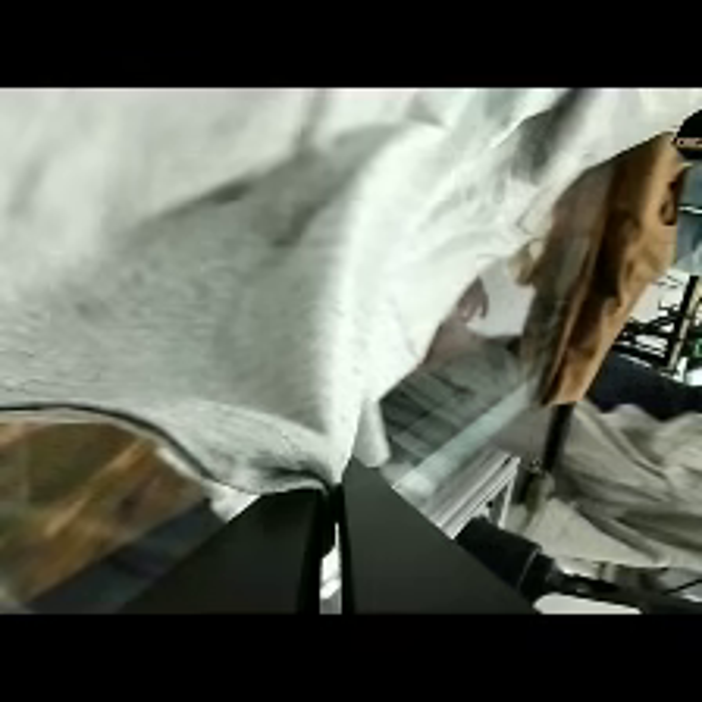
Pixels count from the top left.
The camera depth at point <609, 249> is 847 mm.
The segment joining point <528, 355> and point <405, 484> has a length of 263 mm.
From where the picture was taken, point <562, 528> is about 1078 mm away.
Point <512, 571> and point <562, 528> are 439 mm apart.
The z-distance from the camera to point <405, 484> is 598 mm.
Comparing point <528, 355> with point <678, 430>, the object at greater depth is point <678, 430>.
